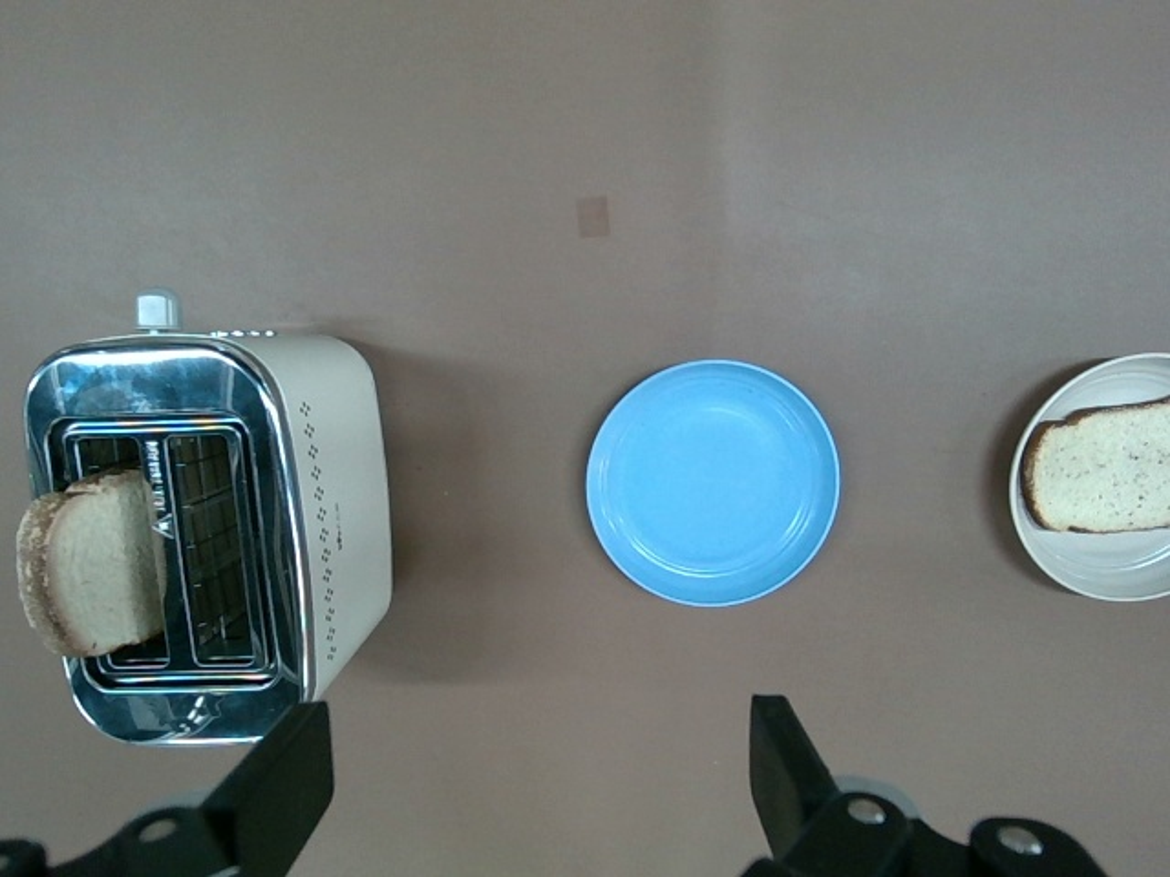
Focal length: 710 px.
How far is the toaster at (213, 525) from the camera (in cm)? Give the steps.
Real size ≈ 24.6 cm
Edge pixels: (193, 332), (236, 741)
Apparent size = √((236 - 193)² + (741 - 332)²) = 411 px
Distance from the camera = focal length · real size / apparent size = 710 · 24.6 / 411 = 42.5 cm
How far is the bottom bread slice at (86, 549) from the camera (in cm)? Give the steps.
Real size ≈ 9.6 cm
Edge pixels: (72, 484), (108, 650)
Apparent size = √((108 - 72)² + (650 - 484)²) = 170 px
Distance from the camera = focal length · real size / apparent size = 710 · 9.6 / 170 = 40.1 cm
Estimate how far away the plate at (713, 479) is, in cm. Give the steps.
Real size ≈ 19.7 cm
Edge pixels: (587, 483), (838, 483)
Apparent size = 838 - 587 = 251 px
Distance from the camera = focal length · real size / apparent size = 710 · 19.7 / 251 = 55.7 cm
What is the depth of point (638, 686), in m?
0.608
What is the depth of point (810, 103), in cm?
52.9
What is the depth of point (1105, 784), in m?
0.612
